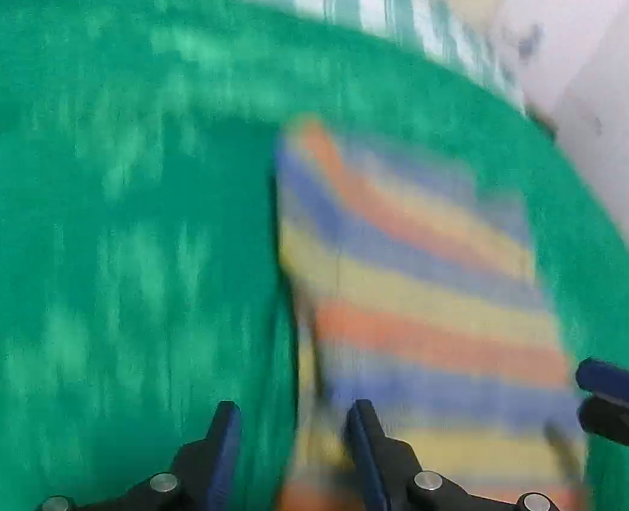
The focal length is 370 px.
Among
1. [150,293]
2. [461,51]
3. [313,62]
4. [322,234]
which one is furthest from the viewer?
[461,51]

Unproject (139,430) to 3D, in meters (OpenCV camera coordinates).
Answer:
(-0.064, 0.062, 0.113)

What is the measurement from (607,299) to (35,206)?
54.3 cm

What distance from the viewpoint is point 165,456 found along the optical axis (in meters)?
0.110

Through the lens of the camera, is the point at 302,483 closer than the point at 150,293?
Yes

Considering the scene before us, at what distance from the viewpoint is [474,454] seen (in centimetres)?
14.6

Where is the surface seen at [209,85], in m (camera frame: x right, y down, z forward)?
(-0.087, -0.150, 0.288)

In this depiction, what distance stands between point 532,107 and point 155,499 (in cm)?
191.3

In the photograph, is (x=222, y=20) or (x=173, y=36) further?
(x=222, y=20)

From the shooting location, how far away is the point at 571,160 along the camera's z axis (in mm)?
1459

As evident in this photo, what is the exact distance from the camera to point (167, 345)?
138 millimetres

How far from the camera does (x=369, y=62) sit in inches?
20.74

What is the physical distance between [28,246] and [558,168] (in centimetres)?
82.8

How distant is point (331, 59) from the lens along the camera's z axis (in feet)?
1.525

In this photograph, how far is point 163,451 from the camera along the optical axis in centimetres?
11.1

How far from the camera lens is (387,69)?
0.536 metres

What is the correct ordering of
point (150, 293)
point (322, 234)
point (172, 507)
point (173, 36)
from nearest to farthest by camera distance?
point (172, 507) → point (150, 293) → point (322, 234) → point (173, 36)

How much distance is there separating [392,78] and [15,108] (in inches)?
18.75

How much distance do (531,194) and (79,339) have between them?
1.603 feet

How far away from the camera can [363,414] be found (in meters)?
0.109

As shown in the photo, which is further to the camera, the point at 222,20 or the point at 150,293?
the point at 222,20

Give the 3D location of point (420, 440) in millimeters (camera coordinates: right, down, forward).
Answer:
(47, 78, 142)

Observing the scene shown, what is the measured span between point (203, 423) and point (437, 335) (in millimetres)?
121
